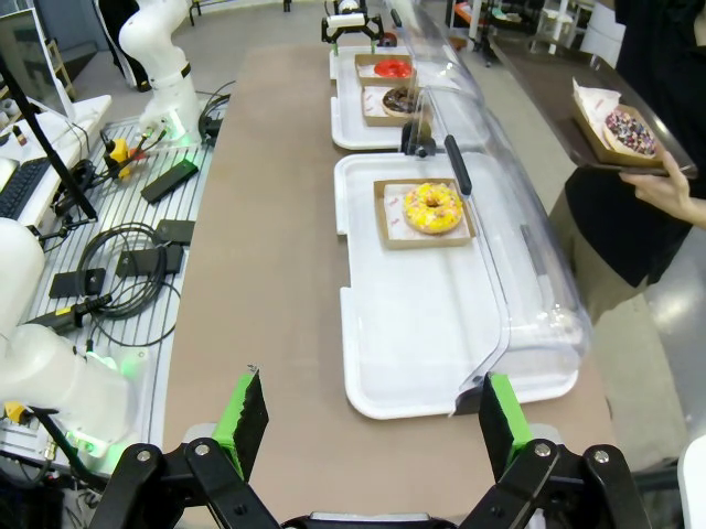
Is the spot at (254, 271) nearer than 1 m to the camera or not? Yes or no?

yes

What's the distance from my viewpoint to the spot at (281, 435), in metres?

About 0.451 m from the camera.

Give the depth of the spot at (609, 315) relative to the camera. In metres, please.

Roughly 1.553 m.

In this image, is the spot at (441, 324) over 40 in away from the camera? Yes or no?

no

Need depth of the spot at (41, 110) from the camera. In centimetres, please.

Somewhere near 105.8 cm.

